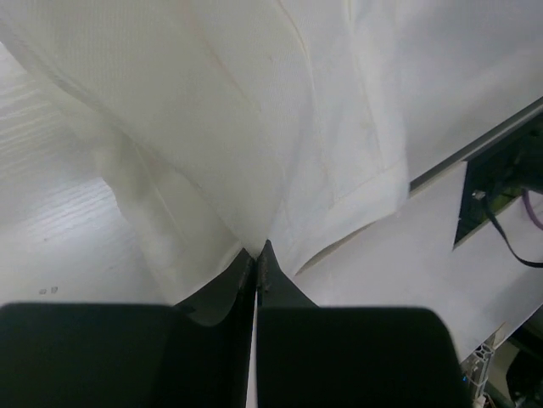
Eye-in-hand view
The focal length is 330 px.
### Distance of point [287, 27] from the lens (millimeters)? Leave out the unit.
182

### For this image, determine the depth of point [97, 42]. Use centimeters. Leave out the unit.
14.2

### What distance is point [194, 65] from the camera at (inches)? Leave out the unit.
6.6

